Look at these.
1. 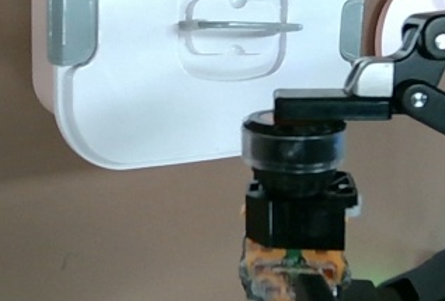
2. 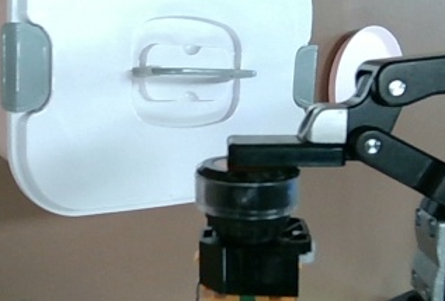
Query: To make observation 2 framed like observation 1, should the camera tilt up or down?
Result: Down.
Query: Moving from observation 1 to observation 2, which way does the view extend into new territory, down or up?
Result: Up.
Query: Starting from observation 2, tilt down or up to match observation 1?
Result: Down.
